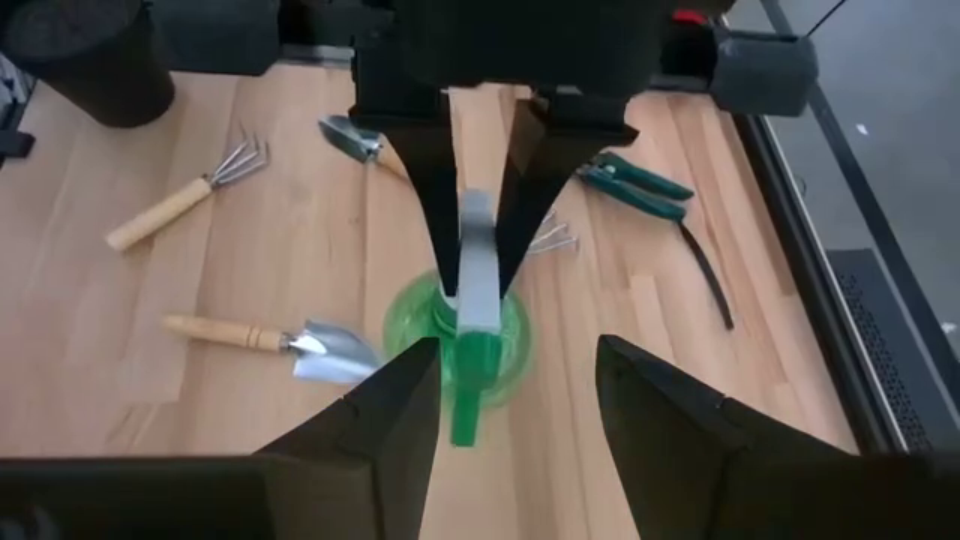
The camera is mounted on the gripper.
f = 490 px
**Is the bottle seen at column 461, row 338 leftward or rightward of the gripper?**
left

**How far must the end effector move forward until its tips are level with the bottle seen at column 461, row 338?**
3.8 cm

